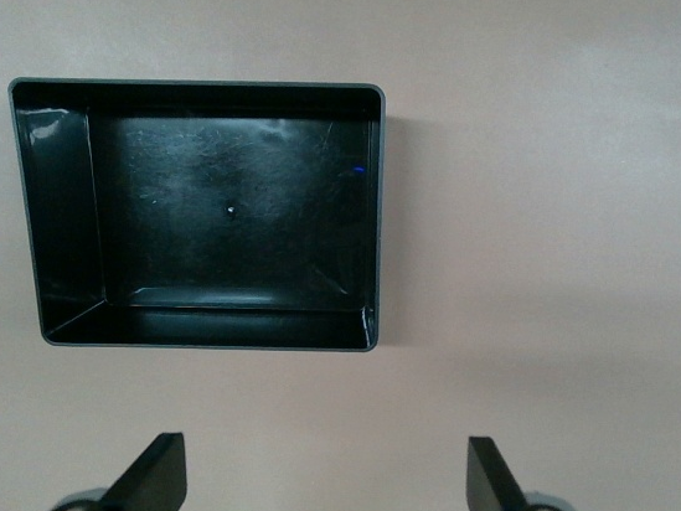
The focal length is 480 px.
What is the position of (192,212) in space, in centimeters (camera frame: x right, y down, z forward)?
(-16.1, -4.7, 53.6)

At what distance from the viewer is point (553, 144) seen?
19.87 inches

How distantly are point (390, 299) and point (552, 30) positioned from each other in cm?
32.8

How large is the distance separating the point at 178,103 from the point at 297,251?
0.638ft

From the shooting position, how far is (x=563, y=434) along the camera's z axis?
563mm

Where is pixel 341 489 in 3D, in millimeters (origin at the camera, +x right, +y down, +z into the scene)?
(2, 294, 591)

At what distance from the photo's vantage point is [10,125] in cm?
53.3

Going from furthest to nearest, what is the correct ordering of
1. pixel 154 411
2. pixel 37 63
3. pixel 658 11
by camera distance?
1. pixel 154 411
2. pixel 37 63
3. pixel 658 11

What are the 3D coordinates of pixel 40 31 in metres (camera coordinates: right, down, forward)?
(-0.307, -0.229, 0.511)

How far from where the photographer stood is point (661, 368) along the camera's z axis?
0.543m

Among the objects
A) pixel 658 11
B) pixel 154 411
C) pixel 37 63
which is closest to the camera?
pixel 658 11

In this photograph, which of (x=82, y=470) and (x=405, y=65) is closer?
(x=405, y=65)

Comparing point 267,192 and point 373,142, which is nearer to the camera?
point 373,142

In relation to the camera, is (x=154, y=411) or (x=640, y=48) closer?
(x=640, y=48)

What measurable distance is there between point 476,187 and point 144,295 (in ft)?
1.286

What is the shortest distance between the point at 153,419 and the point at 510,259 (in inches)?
18.30

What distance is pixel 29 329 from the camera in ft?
1.876

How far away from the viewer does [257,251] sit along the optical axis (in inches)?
21.30

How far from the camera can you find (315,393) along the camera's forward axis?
0.569 m

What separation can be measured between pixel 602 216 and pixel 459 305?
7.27 inches

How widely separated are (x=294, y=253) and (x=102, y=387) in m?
0.287

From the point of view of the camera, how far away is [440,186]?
0.519 metres

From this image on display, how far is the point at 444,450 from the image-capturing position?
575mm
